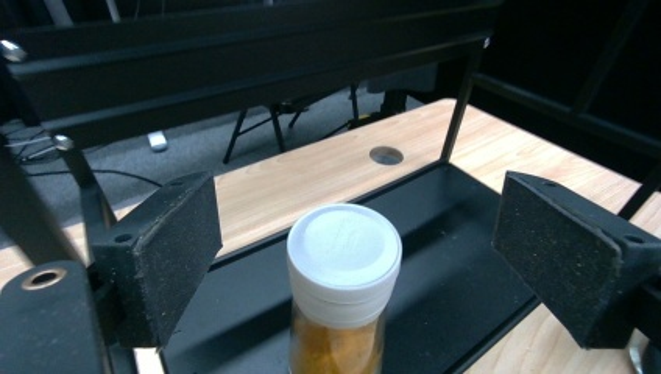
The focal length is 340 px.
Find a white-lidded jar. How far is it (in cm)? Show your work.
Pixel: (343, 240)
Opposite edges: (292, 289), (392, 289)
Apparent size = 392 - 292 = 100 px
Actual size ~ 4.8 cm
Depth = focal length * actual size / apparent size = 340 * 4.8 / 100 = 16.3 cm
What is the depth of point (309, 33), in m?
0.235
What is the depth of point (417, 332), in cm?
27.5
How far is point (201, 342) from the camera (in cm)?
26.3
